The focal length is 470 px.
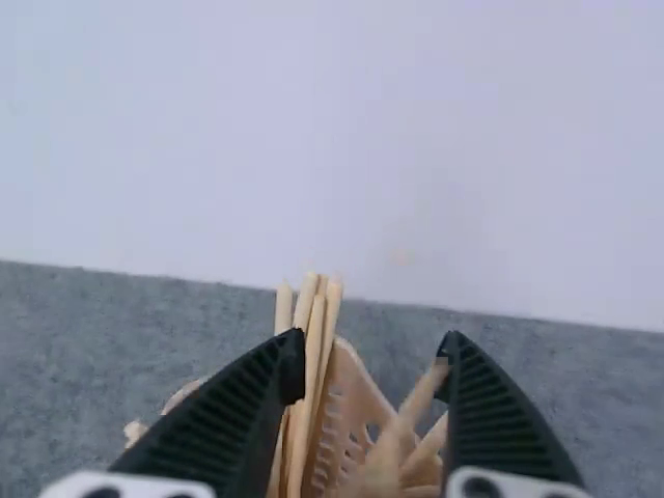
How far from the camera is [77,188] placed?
14.25 inches

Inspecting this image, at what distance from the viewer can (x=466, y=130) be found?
309 mm

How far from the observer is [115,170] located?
0.35 metres

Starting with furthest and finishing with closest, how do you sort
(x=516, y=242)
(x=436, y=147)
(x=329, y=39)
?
(x=516, y=242) > (x=436, y=147) > (x=329, y=39)

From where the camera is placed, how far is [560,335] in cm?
40.4

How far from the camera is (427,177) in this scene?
1.104 ft

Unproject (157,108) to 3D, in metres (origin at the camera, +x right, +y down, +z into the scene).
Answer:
(-0.123, -0.094, 0.313)

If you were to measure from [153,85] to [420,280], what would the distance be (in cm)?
25.4

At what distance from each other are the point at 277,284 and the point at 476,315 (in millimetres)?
177

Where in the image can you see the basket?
[337,441]

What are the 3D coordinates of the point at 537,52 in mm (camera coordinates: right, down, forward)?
(113, -115, 273)

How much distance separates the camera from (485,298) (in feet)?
1.36

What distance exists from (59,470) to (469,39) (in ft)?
1.15

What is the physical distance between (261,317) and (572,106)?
269 mm

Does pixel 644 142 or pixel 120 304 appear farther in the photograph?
pixel 120 304

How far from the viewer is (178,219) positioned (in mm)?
378

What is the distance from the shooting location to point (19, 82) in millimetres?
304

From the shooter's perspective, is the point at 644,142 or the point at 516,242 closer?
the point at 644,142
